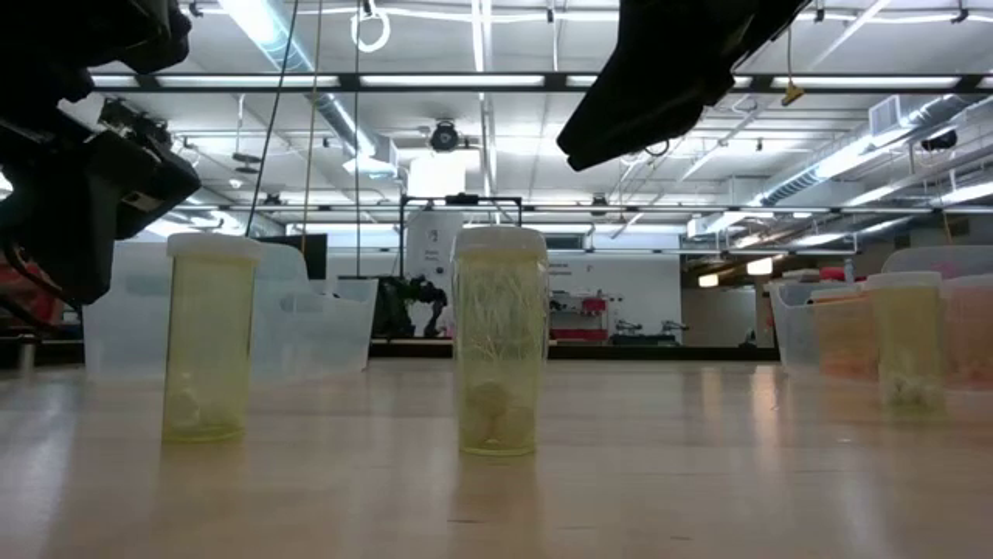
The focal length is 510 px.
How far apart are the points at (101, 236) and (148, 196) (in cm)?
8.3
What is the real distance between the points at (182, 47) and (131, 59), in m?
0.022
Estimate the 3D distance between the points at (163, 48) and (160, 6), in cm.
2.4
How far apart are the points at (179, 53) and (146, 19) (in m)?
0.030
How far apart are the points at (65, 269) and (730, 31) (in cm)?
27.3
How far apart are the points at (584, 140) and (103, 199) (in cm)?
22.5
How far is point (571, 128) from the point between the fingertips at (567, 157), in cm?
3.5
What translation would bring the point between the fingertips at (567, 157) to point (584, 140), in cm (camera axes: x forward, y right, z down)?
-3.6, 0.4, -0.1
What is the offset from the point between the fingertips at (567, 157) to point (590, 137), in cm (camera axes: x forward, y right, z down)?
-3.8, 0.7, -0.2
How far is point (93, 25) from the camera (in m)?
0.203
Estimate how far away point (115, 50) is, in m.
0.216
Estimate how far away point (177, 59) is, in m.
0.236
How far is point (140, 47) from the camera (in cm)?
21.7
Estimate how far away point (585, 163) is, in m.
0.335
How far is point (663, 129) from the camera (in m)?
0.329
